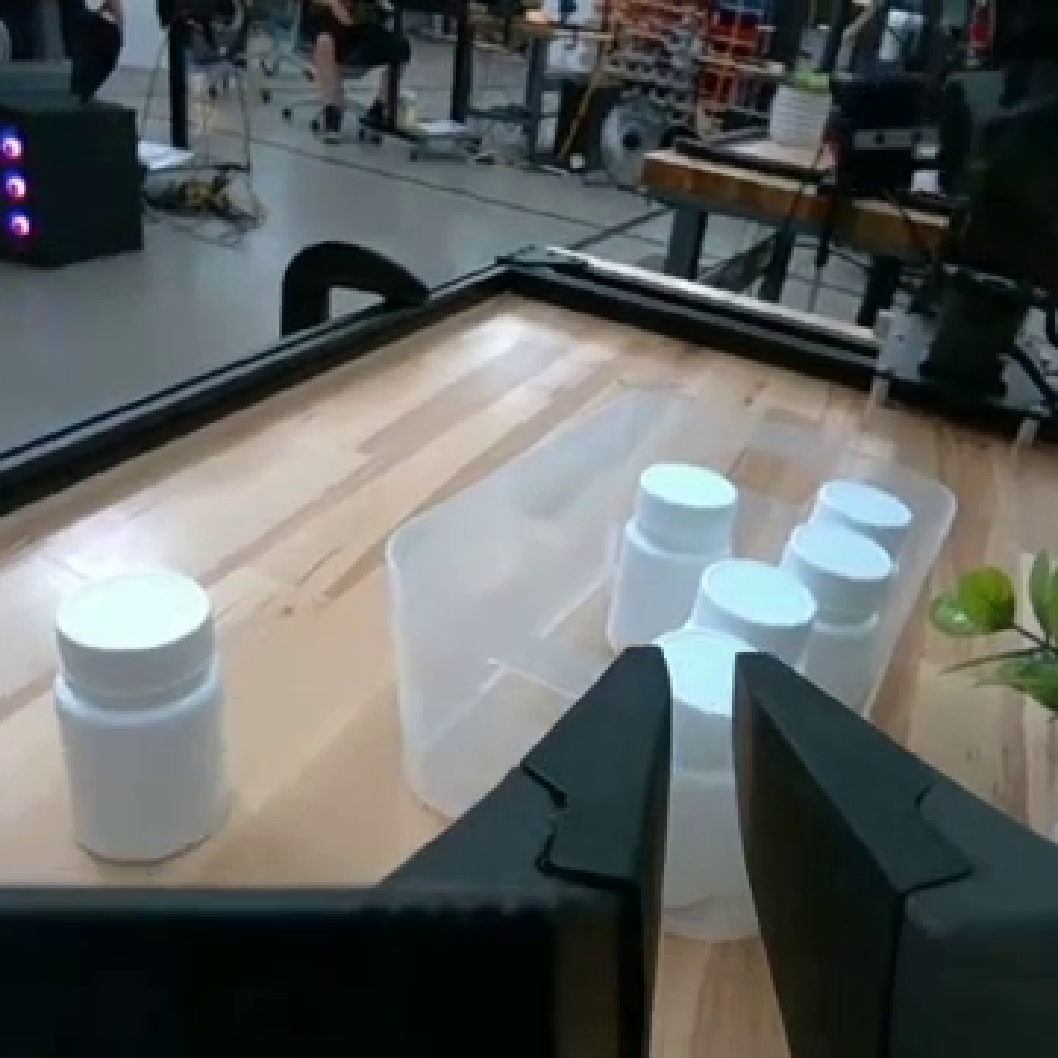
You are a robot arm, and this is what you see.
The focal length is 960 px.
How long is the bottle located at (136, 686) at its longest point?
[A] 5.4 centimeters
[B] 3.7 centimeters
[C] 7.8 centimeters

C

What depth does the camera see the bottle located at (136, 686) at?
[A] 33.0 centimeters
[B] 23.0 centimeters

B

